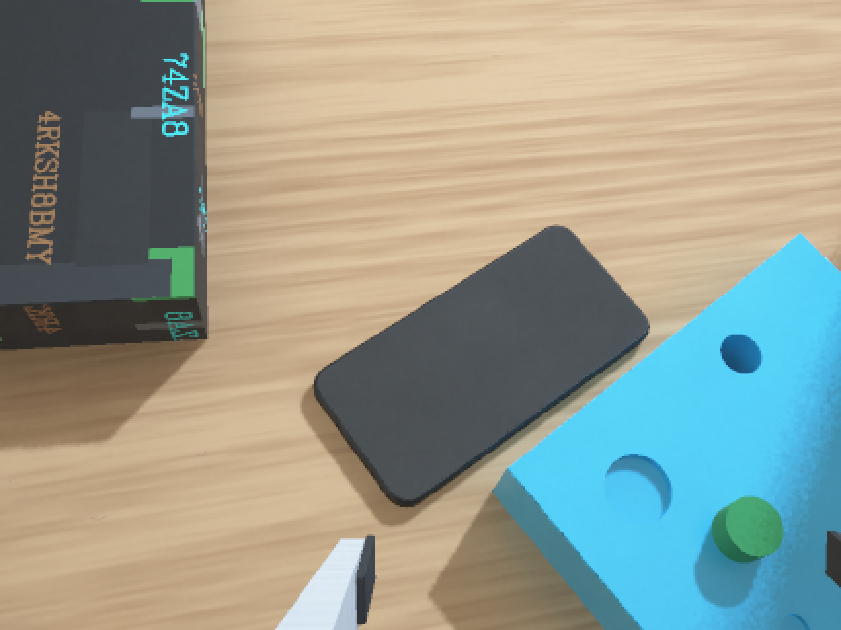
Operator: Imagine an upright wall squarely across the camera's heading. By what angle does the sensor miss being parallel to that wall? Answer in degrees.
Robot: 64
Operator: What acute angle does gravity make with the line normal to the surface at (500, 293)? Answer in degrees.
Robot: 0
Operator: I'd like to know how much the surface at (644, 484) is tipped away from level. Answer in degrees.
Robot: 0
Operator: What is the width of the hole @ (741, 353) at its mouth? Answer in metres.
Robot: 0.019
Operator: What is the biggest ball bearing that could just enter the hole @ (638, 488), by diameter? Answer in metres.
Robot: 0.029
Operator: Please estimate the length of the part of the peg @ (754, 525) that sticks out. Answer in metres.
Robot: 0.014
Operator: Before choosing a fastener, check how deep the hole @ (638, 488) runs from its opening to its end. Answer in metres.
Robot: 0.005
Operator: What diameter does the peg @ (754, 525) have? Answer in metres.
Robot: 0.024
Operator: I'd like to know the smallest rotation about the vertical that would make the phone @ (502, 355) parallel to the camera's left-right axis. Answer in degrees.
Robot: 37
